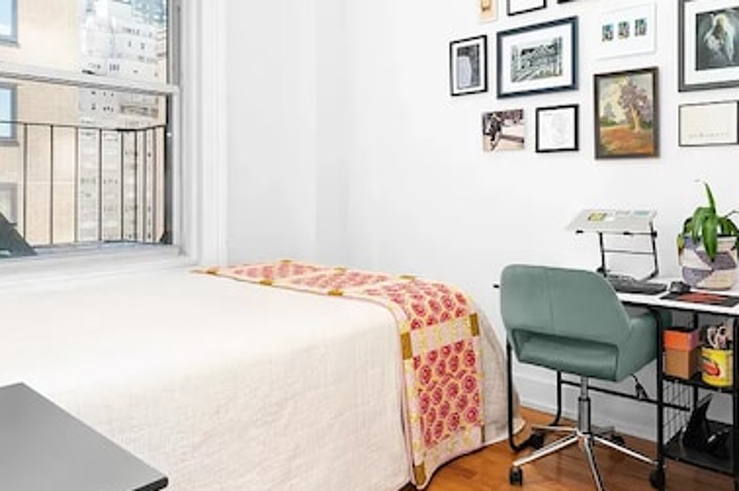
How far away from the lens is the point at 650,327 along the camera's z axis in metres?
2.11

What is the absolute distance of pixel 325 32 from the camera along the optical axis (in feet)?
12.3

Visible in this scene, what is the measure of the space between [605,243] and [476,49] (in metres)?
1.19

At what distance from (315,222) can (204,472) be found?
6.97 feet

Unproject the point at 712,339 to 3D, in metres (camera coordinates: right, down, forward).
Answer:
(1.15, 0.32, 2.00)

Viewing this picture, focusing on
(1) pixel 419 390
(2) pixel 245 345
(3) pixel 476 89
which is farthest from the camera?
(3) pixel 476 89

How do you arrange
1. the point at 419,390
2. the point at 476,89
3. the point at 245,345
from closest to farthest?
the point at 245,345 < the point at 419,390 < the point at 476,89

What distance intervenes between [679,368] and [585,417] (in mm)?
448

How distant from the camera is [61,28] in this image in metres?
3.15

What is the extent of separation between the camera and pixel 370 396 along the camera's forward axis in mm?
2226

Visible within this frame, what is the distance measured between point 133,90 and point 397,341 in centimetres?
203

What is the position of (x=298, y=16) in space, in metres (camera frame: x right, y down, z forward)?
(-0.42, -1.38, 3.79)

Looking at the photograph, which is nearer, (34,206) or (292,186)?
(34,206)

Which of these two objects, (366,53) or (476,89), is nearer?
(476,89)

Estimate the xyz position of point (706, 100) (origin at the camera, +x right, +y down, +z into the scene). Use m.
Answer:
(1.35, -0.58, 2.33)

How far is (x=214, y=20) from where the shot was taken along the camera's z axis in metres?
3.45

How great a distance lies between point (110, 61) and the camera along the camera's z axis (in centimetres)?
329

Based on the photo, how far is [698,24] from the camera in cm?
231

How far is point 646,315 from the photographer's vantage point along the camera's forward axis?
216 centimetres

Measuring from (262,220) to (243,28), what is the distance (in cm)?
108

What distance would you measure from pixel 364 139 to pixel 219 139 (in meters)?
0.81

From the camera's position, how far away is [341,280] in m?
2.84
